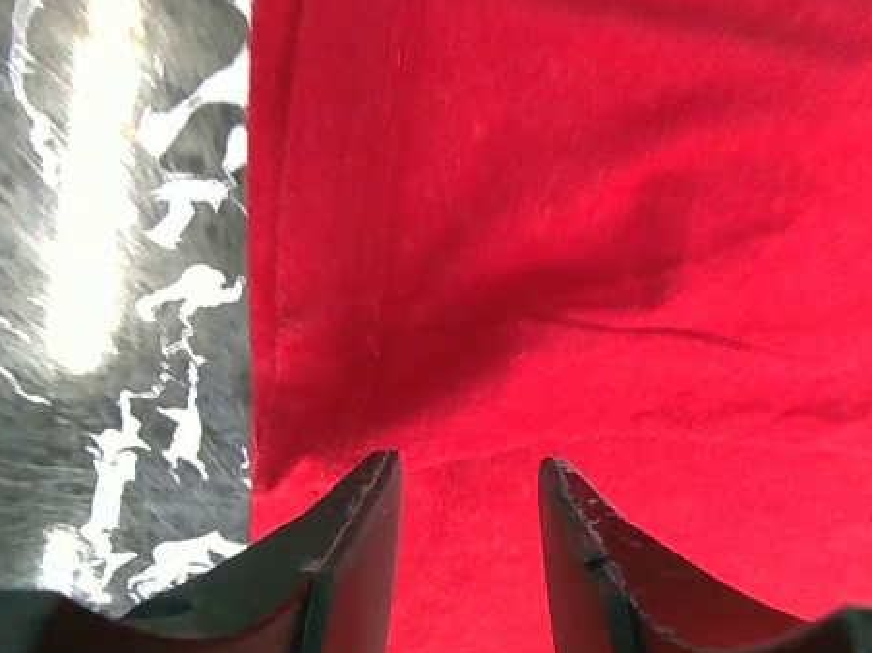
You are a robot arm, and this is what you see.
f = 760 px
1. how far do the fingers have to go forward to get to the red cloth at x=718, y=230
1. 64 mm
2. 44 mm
1
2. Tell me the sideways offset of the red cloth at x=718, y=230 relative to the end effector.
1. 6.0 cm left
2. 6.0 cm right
2
